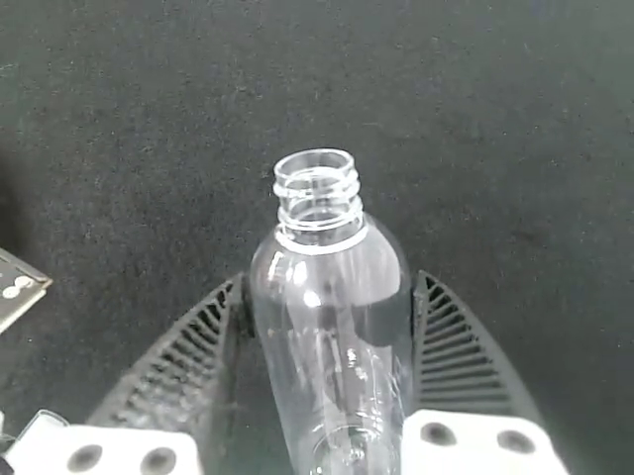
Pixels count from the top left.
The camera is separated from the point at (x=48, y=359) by 10 inches.
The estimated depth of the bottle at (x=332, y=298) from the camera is 4 inches.
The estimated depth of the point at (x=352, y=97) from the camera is 11 inches.
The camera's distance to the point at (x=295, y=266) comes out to 4 inches.
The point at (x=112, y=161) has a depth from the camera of 11 inches.
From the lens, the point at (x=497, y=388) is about 3 inches away.
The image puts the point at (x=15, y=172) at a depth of 11 inches.
